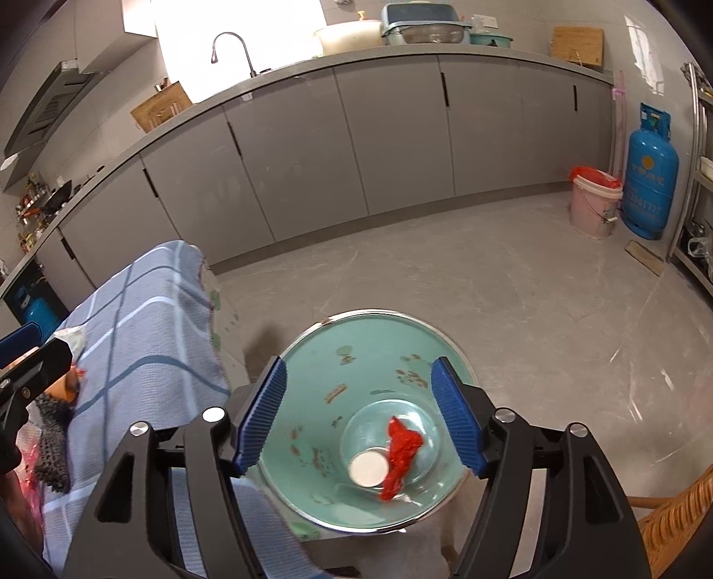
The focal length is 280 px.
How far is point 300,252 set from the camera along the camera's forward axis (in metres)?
1.21

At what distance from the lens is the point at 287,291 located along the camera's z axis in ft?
3.38

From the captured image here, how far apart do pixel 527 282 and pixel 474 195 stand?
552mm

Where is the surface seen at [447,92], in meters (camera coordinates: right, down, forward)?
(0.353, -0.787, 0.824)

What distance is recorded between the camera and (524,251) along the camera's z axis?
0.91 metres

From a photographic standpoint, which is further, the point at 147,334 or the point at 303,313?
the point at 303,313

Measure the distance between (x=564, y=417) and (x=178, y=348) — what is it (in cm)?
75.1

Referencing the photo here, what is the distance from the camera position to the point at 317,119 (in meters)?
0.86

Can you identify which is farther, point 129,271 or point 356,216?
point 356,216

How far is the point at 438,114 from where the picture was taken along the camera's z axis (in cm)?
88.7

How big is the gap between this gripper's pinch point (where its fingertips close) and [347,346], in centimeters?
19.7

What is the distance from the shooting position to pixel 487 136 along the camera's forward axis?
0.96 metres

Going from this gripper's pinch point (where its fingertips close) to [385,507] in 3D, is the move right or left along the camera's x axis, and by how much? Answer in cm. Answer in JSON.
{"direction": "right", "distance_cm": 2.9}

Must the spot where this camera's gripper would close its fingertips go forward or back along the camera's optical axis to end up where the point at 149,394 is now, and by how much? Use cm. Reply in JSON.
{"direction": "forward", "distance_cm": 2.9}

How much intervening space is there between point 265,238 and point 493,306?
3.116 feet

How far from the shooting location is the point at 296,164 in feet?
3.15

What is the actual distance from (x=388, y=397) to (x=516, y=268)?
2.352ft

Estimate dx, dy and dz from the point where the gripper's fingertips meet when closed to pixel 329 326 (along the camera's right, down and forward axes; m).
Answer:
(-0.032, -0.001, 0.164)

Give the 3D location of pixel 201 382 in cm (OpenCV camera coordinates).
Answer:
(-14.8, 8.5, 22.1)

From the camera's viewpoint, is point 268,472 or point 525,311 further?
point 525,311

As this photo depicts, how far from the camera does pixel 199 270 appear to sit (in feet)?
1.63

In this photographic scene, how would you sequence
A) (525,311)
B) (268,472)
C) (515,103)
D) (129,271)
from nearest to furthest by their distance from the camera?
(268,472)
(129,271)
(525,311)
(515,103)

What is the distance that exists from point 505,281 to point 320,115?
0.88 meters

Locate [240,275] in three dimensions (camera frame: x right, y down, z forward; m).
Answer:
(-0.540, -0.079, 1.194)

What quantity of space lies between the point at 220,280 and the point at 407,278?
874mm

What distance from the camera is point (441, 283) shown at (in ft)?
2.91

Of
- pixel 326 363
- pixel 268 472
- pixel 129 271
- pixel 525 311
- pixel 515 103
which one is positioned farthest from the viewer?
pixel 515 103
